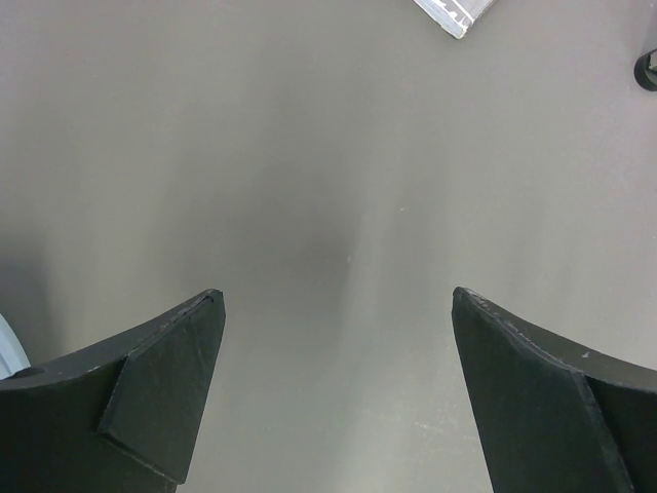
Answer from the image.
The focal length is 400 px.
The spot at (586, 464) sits 68 mm from the camera.
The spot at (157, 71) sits 210 mm from the camera.
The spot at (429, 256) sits 222 mm from the camera.
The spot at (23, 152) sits 202 mm from the camera.
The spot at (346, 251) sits 217 mm from the camera.
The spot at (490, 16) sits 231 mm from the camera.
